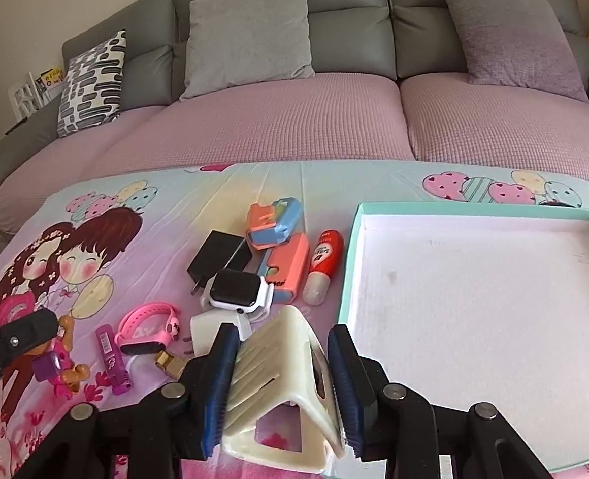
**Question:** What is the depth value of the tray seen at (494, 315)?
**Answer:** 20.6 cm.

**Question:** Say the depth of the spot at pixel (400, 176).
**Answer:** 36.3 cm.

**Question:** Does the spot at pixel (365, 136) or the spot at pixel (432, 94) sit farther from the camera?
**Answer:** The spot at pixel (432, 94).

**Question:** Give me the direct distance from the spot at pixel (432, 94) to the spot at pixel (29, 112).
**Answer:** 204.2 cm.

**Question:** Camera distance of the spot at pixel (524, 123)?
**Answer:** 43.2 cm.

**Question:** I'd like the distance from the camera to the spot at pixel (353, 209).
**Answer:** 33.3 cm.

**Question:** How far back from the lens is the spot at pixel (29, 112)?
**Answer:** 124.9 cm.

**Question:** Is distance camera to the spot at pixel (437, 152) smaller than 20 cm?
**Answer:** No.

